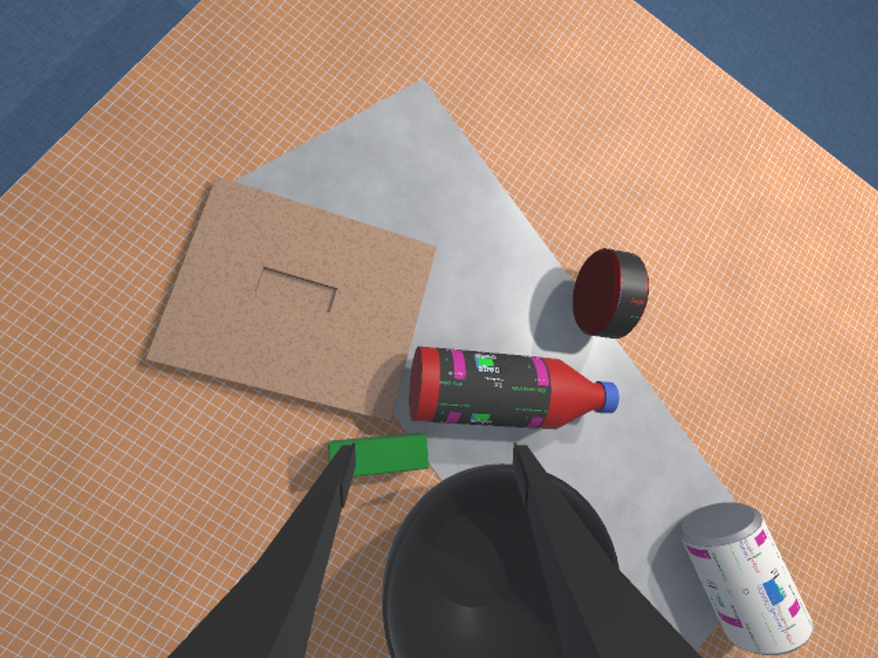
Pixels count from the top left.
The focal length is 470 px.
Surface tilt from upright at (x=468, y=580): 90 degrees
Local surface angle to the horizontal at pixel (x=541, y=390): 1 degree
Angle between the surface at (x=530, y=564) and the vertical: 51 degrees
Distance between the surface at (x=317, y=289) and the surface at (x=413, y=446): 17 cm
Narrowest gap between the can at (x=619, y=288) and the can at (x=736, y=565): 20 cm
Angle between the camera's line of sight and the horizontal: 75 degrees
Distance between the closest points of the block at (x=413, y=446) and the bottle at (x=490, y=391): 1 cm
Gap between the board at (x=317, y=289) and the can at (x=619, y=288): 15 cm
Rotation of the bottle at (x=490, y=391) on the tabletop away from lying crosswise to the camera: 4 degrees
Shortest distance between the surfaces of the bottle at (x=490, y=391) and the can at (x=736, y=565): 14 cm
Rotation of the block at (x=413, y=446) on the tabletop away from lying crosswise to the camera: 4 degrees
